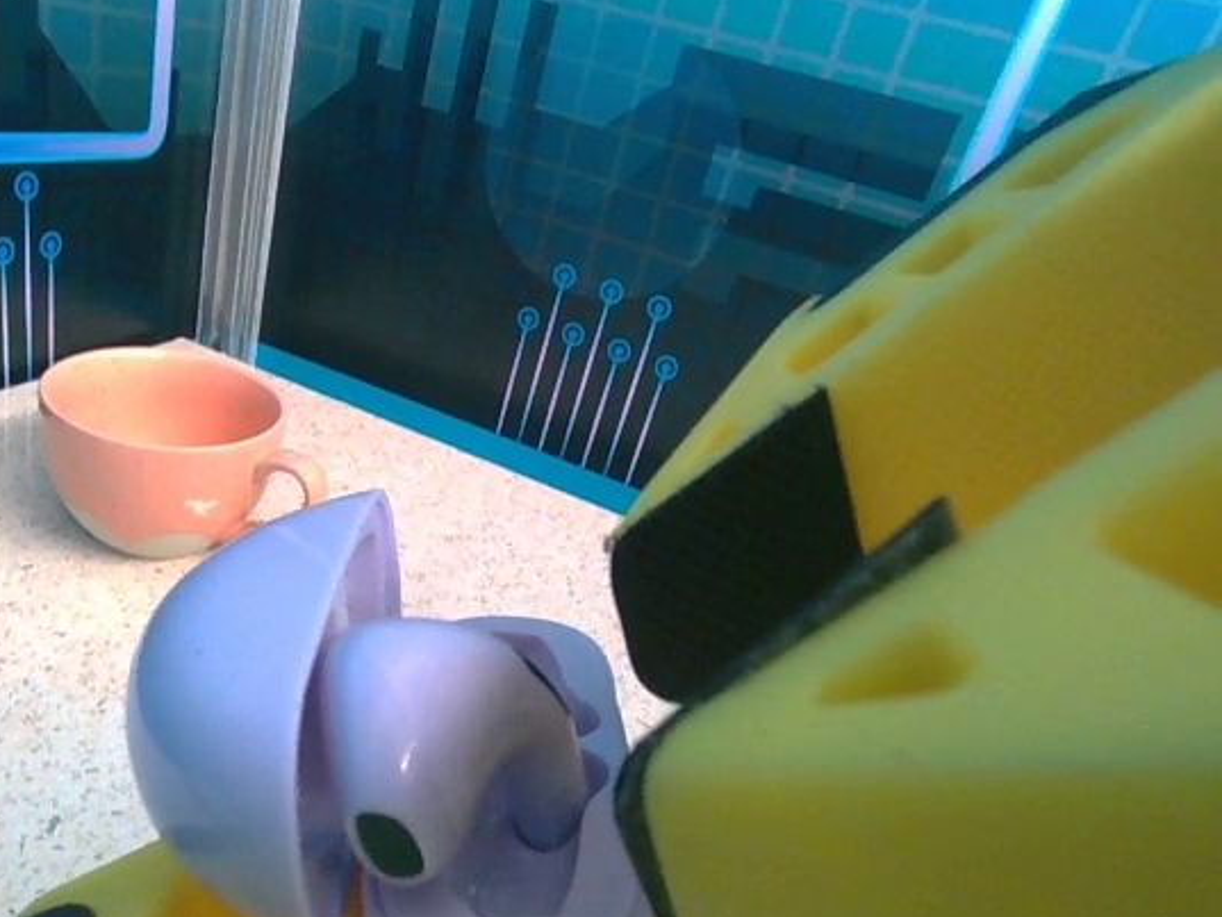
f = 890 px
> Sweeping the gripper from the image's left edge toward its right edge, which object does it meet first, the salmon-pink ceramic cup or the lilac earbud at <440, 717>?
The salmon-pink ceramic cup.
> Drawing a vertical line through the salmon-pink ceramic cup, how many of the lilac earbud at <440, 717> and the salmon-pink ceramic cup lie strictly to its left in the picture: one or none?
None.
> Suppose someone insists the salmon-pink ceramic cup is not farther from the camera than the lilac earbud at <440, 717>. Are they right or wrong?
Wrong.
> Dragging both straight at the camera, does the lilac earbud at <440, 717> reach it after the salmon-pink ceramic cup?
No.
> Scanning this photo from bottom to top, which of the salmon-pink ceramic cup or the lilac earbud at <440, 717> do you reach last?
The salmon-pink ceramic cup.
